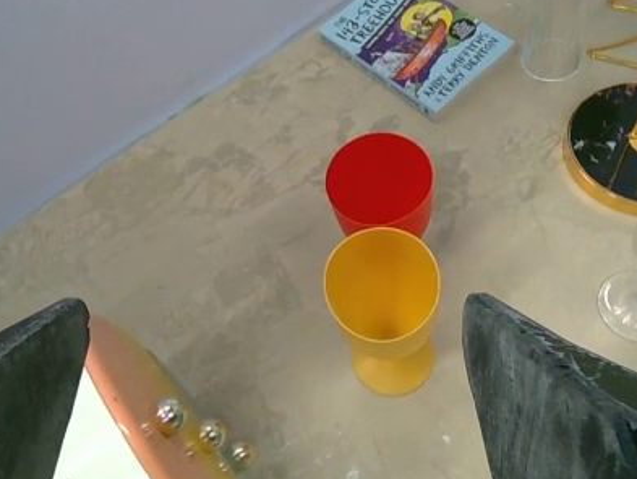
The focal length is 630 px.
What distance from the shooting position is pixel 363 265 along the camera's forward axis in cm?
48.4

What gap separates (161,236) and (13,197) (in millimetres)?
185

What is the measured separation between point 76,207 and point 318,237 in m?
0.287

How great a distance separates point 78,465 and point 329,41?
1.914 feet

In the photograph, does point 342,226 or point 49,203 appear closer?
point 342,226

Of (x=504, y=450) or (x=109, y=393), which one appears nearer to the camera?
(x=504, y=450)

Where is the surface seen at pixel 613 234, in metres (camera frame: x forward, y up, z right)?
(0.607, 0.005, 0.283)

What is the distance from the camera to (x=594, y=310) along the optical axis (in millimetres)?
576

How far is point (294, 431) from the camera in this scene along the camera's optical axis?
1.855 ft

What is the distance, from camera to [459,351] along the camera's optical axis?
57.7 centimetres

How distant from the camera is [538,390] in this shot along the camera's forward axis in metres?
0.104

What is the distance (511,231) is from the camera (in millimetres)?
624

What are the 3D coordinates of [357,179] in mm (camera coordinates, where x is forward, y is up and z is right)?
(513, 49, 31)

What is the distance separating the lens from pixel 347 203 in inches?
19.62

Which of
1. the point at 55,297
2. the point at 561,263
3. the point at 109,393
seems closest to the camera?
the point at 109,393

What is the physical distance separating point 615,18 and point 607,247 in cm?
30.9

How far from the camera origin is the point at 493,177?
65.5cm

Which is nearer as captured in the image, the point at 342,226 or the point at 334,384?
the point at 342,226

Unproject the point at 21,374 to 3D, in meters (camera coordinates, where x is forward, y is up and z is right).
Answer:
(0.113, -0.024, -0.053)

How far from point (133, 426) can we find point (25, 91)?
0.440 m

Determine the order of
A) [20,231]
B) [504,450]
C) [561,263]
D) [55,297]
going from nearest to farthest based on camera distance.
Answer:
[504,450], [561,263], [55,297], [20,231]

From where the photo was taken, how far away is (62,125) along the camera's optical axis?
2.252ft

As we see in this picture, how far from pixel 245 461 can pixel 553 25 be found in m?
0.449
